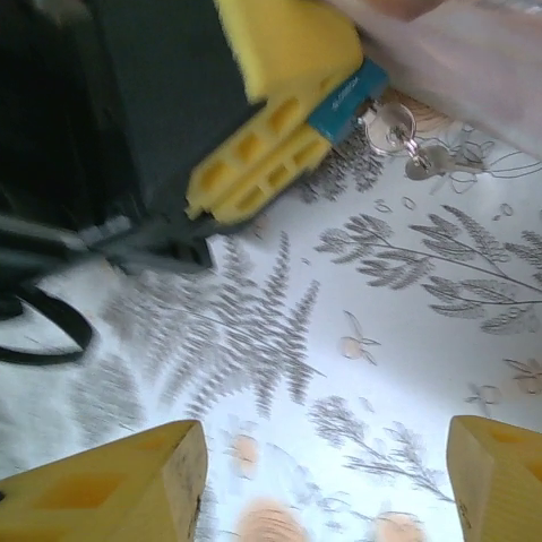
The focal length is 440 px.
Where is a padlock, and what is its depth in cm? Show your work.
Pixel: (350, 95)
Endpoints: (322, 132), (377, 65)
Apparent span = sqrt((377 - 322)^2 + (132 - 65)^2) = 87 px
Physical span: about 2.4 cm
Depth = focal length * physical span / apparent span = 440 * 2.4 / 87 = 12.1 cm
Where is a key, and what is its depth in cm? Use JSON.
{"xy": [432, 165], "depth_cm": 15.9}
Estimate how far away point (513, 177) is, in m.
0.143
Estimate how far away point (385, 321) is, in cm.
16.1
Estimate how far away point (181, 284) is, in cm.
22.7
